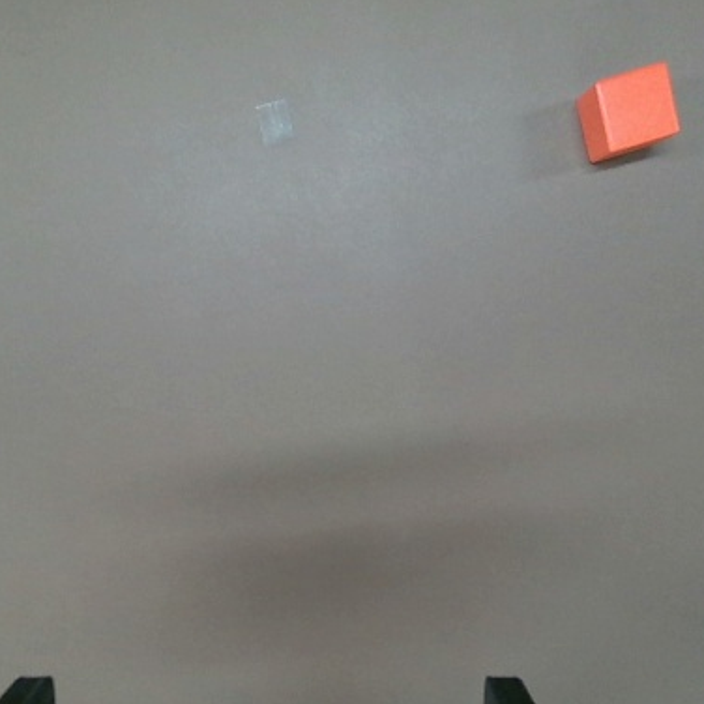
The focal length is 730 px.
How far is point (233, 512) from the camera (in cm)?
61.0
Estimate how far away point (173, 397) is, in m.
0.597
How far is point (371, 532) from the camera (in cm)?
60.7
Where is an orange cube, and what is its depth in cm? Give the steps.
Position in the image: (626, 113)
Endpoints: (617, 75), (639, 148)
Span in pixels = √((639 − 617)² + (148 − 75)²) = 76 px
Actual span ≈ 5.2 cm
Distance from the camera = focal length × actual span / span in pixels = 730 × 5.2 / 76 = 49.9 cm
